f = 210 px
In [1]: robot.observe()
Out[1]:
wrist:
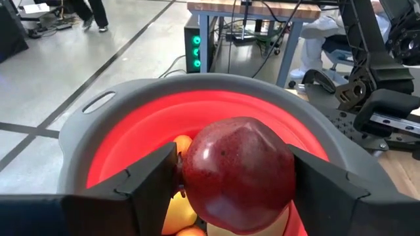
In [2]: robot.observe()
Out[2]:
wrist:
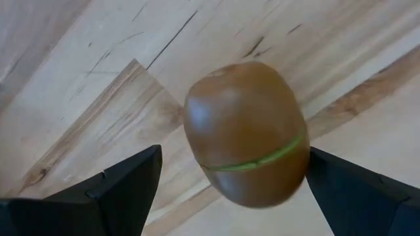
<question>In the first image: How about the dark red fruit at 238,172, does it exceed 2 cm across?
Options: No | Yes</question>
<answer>Yes</answer>
